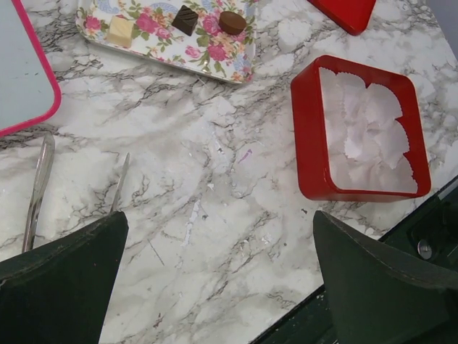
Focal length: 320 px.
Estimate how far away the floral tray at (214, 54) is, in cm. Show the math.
Real span ≈ 20.4 cm
Opposite edges: (92, 41), (254, 41)
Span in the image = 254 − 92 = 162 px
Distance from the camera = focal length × real span / span in the image = 320 × 20.4 / 162 = 40.3 cm
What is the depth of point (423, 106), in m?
0.567
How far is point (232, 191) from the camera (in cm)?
37.8
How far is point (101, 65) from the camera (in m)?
0.346
